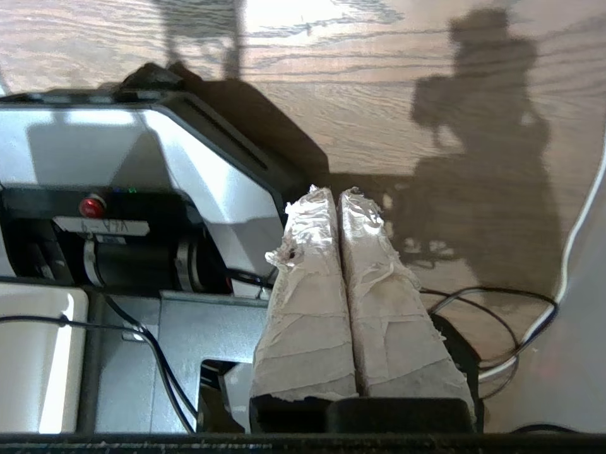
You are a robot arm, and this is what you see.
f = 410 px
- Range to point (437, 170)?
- 25.8 in
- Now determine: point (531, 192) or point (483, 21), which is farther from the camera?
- point (531, 192)
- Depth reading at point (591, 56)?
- 21.4 in
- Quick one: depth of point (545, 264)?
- 28.1 in
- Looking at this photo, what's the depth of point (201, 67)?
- 24.9 in
